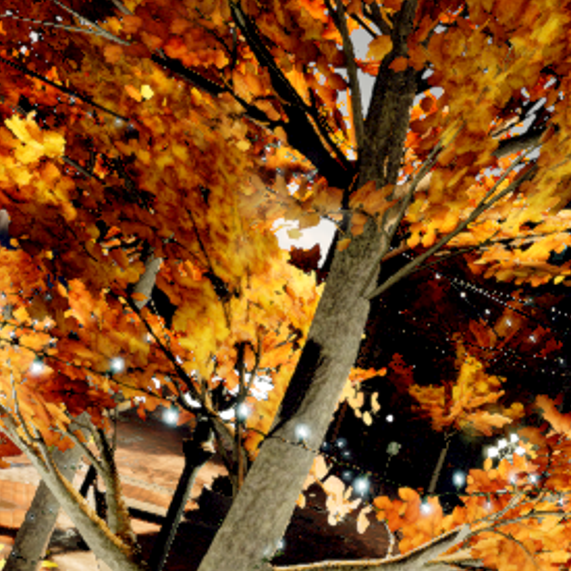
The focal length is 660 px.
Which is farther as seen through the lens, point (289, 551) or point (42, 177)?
point (289, 551)

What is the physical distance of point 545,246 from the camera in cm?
349

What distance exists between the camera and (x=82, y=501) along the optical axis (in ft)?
10.4

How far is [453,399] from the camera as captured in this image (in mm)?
20159

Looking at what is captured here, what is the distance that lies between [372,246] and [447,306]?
18682mm

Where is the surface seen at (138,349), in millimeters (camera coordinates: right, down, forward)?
(-669, 325, 3356)

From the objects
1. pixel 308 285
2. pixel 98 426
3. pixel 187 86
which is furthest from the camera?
pixel 187 86

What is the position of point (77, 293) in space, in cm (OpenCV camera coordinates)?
(-116, 7, 418)

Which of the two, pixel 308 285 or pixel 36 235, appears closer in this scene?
pixel 36 235

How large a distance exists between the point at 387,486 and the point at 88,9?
22.0 m

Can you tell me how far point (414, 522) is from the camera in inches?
143

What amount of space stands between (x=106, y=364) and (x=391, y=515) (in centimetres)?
184

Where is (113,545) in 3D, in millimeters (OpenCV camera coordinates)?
(-763, 1208, 3179)

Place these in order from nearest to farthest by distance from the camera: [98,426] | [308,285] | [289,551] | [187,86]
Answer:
[98,426], [308,285], [187,86], [289,551]

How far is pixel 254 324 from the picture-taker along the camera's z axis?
401 cm

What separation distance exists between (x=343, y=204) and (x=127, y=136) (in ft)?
16.7

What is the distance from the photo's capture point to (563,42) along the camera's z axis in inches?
95.0

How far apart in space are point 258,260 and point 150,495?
11305 mm

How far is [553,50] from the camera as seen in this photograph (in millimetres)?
2430

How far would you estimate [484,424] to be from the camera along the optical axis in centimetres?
1999

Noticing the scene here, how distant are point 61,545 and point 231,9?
8.96 meters

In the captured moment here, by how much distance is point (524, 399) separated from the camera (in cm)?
2168

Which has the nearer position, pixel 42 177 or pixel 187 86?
pixel 42 177
